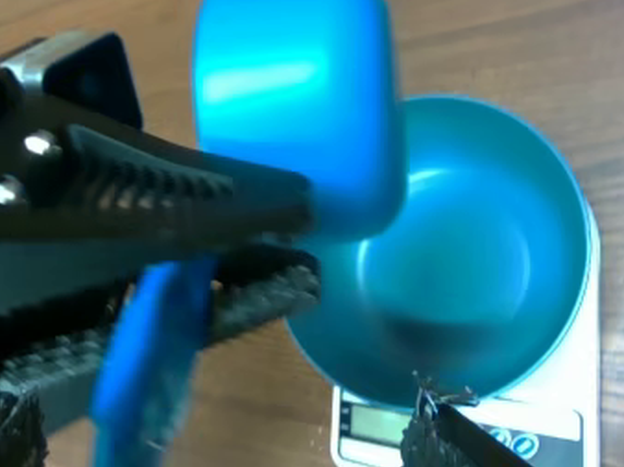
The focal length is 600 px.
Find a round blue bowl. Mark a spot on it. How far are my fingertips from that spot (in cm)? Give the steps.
Where the fingertips would meet: pixel (226, 425), depth ≈ 9.5 cm
Round blue bowl: pixel (456, 290), depth ≈ 35.8 cm
Forward = object depth - fingertip depth = 35.8 - 9.5 = 26.3 cm
Right of the fingertips ≈ 13.7 cm
Down from the fingertips ≈ 1.6 cm
Total distance = √(forward² + right² + down²) = √(26.3² + 13.7² + 1.6²) = 29.7 cm
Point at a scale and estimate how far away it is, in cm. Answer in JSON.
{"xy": [541, 414], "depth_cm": 33.0}
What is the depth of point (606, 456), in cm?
32.3
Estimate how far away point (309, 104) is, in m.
0.15
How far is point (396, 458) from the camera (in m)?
0.37
